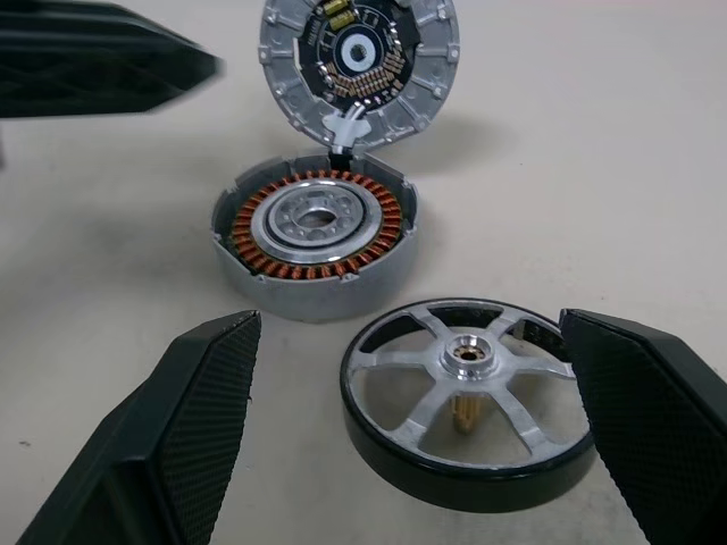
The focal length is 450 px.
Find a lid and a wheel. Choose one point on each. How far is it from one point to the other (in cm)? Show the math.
Lid: at (359, 70), depth ≈ 22.1 cm
Wheel: at (473, 358), depth ≈ 14.8 cm
Difference across the image ≈ 13.4 cm
Depth difference = 22.1 − 14.8 = 7.3 cm
Distance = √(difference across the image² + depth difference²) = √(13.4² + 7.3²) = 15.3 cm
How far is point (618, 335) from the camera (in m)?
0.080
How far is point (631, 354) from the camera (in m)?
0.076
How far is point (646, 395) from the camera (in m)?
0.072
